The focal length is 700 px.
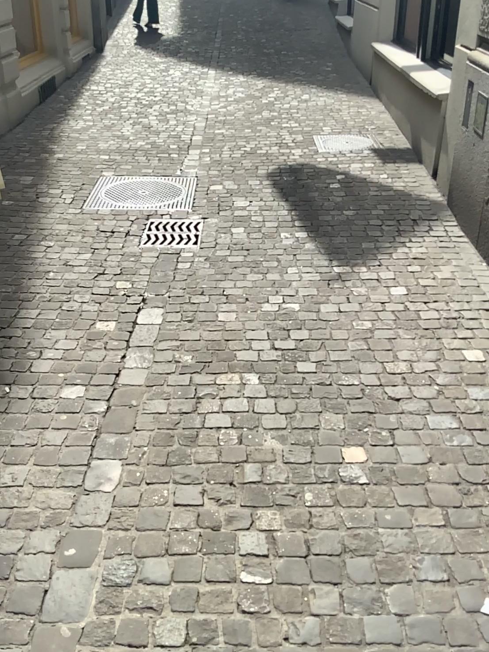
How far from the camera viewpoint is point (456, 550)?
211 cm

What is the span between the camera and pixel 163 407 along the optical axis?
2.79 metres

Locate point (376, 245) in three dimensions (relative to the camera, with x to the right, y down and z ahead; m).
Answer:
(0.82, -0.51, 4.37)

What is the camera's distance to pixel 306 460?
249cm

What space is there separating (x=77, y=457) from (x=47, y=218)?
103 inches

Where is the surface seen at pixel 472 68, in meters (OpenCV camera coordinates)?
(1.37, -1.54, 4.16)

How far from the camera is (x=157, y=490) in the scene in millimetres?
2341

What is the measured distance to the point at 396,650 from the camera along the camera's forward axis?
5.93ft

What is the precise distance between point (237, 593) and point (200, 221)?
10.2ft

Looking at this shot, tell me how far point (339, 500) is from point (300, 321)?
1.28 m

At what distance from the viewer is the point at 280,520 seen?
7.27 ft

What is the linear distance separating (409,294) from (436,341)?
510 mm

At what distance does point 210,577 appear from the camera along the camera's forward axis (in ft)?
6.60

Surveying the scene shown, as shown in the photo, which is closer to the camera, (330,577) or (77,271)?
(330,577)

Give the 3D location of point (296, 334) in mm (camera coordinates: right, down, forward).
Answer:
(246, 39, 3320)

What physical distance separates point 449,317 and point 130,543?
6.61 ft

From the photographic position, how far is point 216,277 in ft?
12.9

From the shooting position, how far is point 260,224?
15.3ft

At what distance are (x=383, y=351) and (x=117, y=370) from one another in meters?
1.18
